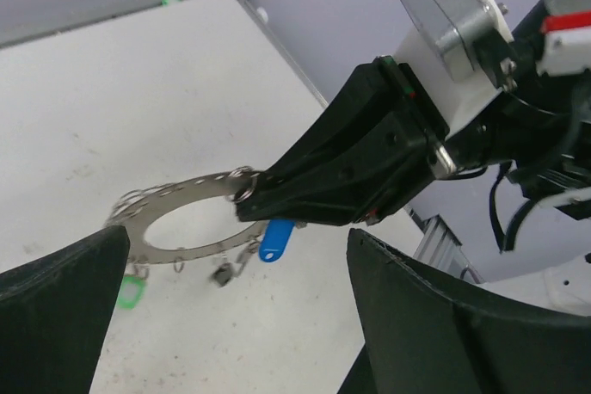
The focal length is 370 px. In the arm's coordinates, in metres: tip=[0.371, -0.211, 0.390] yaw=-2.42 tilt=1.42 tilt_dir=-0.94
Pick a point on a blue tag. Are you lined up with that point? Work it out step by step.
Blue tag: pixel (277, 234)
Where the gripper would land if lowered straight down: (85, 339)
Offset right in the picture ≈ 0.084 m
Offset up in the picture ≈ 0.051 m
Picture right, in the arm's axes = (cos(yaw), sin(yaw)) = (cos(-2.42), sin(-2.42)) = (-0.751, -0.661)
Picture up, in the arm's axes = (-sin(yaw), cos(yaw)) = (0.661, -0.751)
Move = offset right × picture right + offset up × picture up = 0.084 × (-0.751, -0.661) + 0.051 × (0.661, -0.751) = (-0.029, -0.094) m
Target = tip + move = (0.371, -0.211) + (-0.029, -0.094) = (0.342, -0.305) m
Length of the move = √((-0.029)² + (-0.094)²) = 0.098 m
Lined up (within 0.02 m)? 0.098 ≥ 0.02, so no
